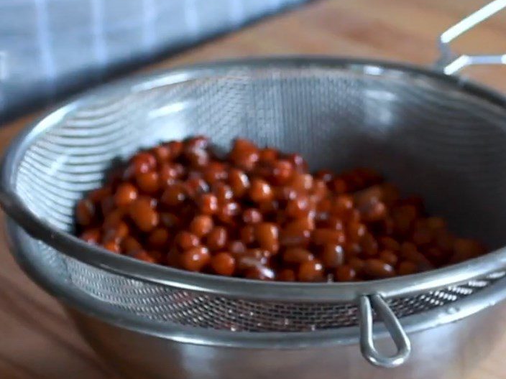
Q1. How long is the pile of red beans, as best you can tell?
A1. 0.134 m.

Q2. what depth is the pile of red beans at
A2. 0.478 m.

